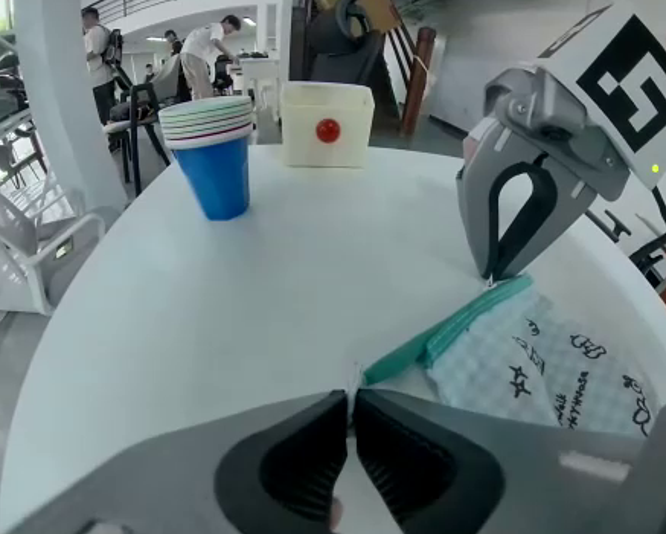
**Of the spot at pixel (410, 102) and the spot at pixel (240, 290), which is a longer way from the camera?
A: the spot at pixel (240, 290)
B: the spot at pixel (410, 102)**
B

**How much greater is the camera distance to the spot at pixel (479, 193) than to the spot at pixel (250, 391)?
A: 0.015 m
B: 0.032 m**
B

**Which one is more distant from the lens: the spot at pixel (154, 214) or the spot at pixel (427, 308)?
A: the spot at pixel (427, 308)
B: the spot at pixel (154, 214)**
B

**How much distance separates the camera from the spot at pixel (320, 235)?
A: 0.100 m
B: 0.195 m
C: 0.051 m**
B

